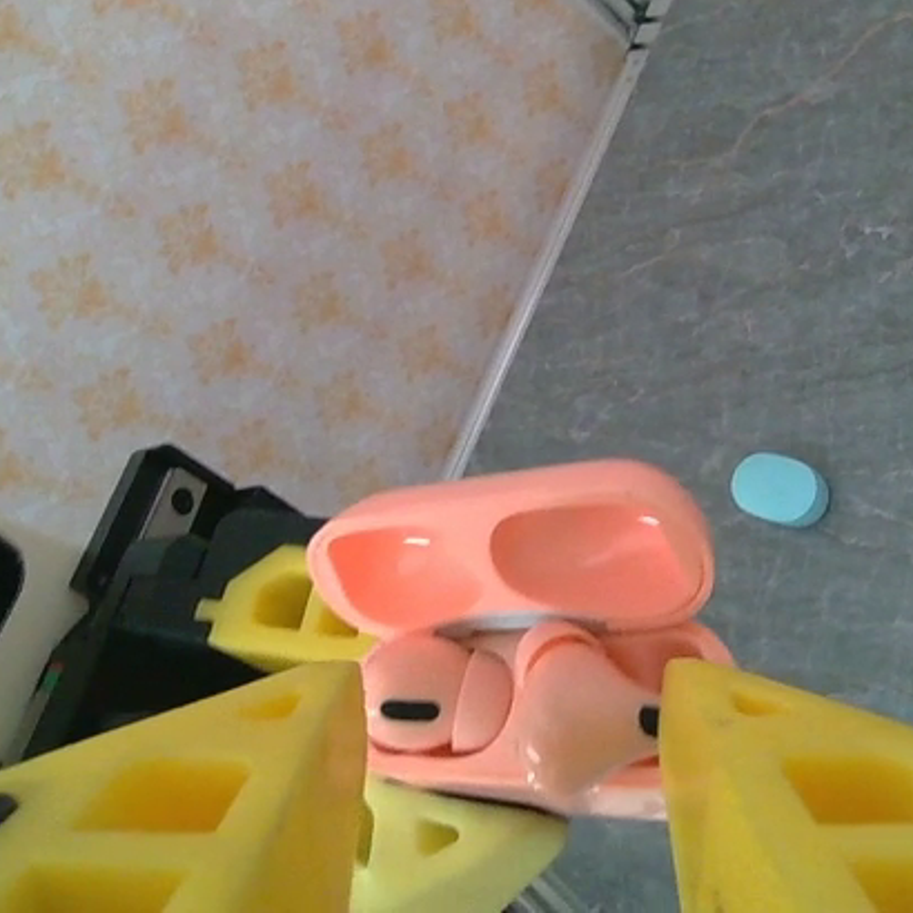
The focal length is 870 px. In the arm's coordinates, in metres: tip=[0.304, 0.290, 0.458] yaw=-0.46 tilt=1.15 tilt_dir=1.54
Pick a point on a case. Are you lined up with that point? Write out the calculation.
Case: at (513, 782)
Spot straight below the gripper: (616, 718)
Error right in the image ≈ -0.017 m
Error up in the image ≈ -0.006 m
Image right, in the arm's axes = (cos(yaw), sin(yaw)) = (cos(-0.46), sin(-0.46)) = (0.896, -0.444)
Image up, in the arm's axes = (-sin(yaw), cos(yaw)) = (0.444, 0.896)
Move = error right * image right + error up * image up = -0.017 * (0.896, -0.444) + (-0.006) * (0.444, 0.896) = (-0.018, 0.002) m
New position = tip + move = (0.304, 0.290) + (-0.018, 0.002) = (0.286, 0.292) m
Distance to move = sqrt((-0.018)^2 + 0.002^2) = 0.018 m
Lined up (within 0.02 m)? 0.018 < 0.02, so yes
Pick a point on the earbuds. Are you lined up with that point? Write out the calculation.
Earbuds: at (568, 715)
Spot straight below the gripper: (616, 718)
Error right in the image ≈ -0.006 m
Error up in the image ≈ 0.000 m
Image right, in the arm's axes = (cos(yaw), sin(yaw)) = (cos(-0.46), sin(-0.46)) = (0.896, -0.444)
Image up, in the arm's axes = (-sin(yaw), cos(yaw)) = (0.444, 0.896)
Move = error right * image right + error up * image up = -0.006 * (0.896, -0.444) + 0.000 * (0.444, 0.896) = (-0.005, 0.003) m
New position = tip + move = (0.304, 0.290) + (-0.005, 0.003) = (0.299, 0.293) m
Distance to move = sqrt((-0.005)^2 + 0.003^2) = 0.006 m
Lined up (within 0.02 m)? 0.006 < 0.02, so yes
